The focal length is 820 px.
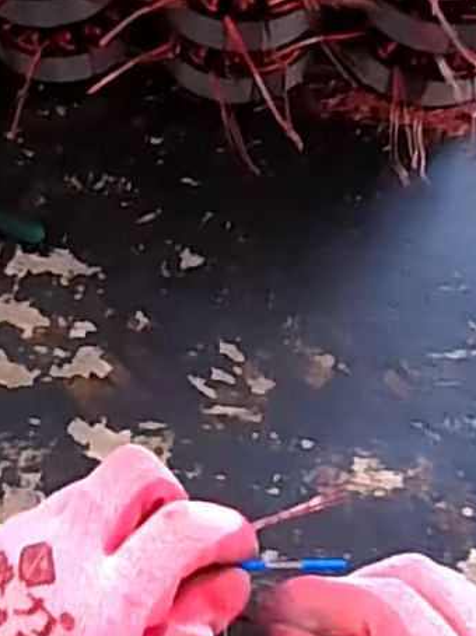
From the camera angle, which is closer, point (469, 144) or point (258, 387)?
point (258, 387)

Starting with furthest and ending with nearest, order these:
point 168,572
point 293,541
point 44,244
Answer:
point 44,244
point 293,541
point 168,572

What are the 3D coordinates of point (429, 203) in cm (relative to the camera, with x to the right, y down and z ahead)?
(9.8, -6.0, 43.3)

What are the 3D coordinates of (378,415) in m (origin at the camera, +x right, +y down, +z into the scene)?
(0.062, 0.042, 0.390)

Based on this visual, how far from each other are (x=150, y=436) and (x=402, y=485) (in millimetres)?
110

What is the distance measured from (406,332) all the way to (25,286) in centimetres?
18.5

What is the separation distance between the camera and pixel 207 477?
374 millimetres

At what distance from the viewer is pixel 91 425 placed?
1.239 ft

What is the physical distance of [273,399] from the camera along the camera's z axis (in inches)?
15.31

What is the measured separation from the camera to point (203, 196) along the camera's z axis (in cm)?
42.7

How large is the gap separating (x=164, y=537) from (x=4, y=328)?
16.2cm

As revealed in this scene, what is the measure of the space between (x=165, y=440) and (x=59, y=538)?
109mm

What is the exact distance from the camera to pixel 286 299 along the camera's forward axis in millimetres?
408

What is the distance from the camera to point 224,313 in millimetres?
403

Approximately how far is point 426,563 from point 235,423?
113mm

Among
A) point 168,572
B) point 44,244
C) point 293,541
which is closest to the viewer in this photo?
point 168,572

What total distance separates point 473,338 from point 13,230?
0.754ft

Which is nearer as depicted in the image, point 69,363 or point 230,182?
point 69,363

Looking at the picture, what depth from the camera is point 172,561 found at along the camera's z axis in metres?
0.269

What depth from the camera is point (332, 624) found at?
0.285m

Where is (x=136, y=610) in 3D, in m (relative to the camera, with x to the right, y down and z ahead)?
(-0.032, 0.087, 0.263)

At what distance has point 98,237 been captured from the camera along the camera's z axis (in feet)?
1.360

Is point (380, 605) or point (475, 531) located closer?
point (380, 605)
